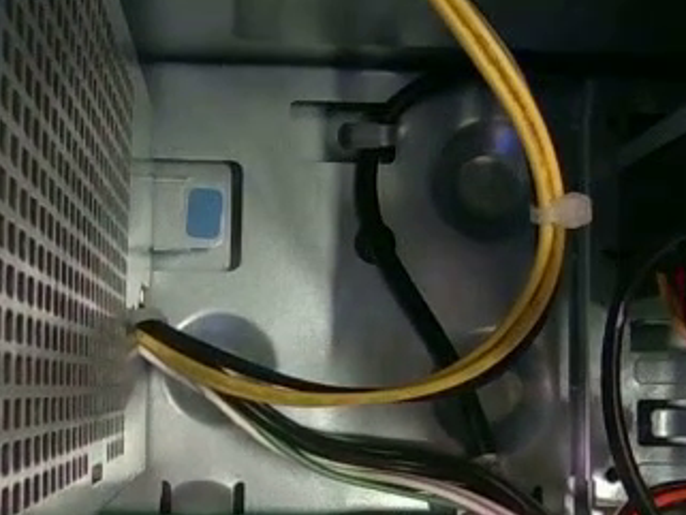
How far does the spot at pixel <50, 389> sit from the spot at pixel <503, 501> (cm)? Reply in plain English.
A straight line from the spot at pixel <503, 501> to the spot at pixel <50, 389> would be 11.9cm long.
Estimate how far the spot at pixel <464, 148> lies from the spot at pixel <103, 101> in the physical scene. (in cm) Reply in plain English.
From the spot at pixel <103, 101> to the spot at pixel <464, 148> it is 10.7cm.
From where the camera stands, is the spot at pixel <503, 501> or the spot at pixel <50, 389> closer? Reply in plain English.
Of the spot at pixel <503, 501> and the spot at pixel <50, 389>, nearest the camera position is the spot at pixel <50, 389>.
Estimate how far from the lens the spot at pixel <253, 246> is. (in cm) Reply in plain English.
The estimated depth of the spot at pixel <253, 246> from the camera is 20.6cm.
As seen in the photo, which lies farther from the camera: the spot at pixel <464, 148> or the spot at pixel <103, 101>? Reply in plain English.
Of the spot at pixel <464, 148> and the spot at pixel <103, 101>, the camera is farther from the spot at pixel <464, 148>.
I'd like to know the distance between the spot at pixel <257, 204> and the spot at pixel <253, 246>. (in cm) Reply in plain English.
The distance separating the spot at pixel <257, 204> and the spot at pixel <253, 246> is roughly 1.1cm.
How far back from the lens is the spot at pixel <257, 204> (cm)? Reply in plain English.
The distance between the camera and the spot at pixel <257, 204> comes out to 20.7cm.
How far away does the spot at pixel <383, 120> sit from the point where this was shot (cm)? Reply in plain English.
From the look of it, the spot at pixel <383, 120> is 21.2cm from the camera.
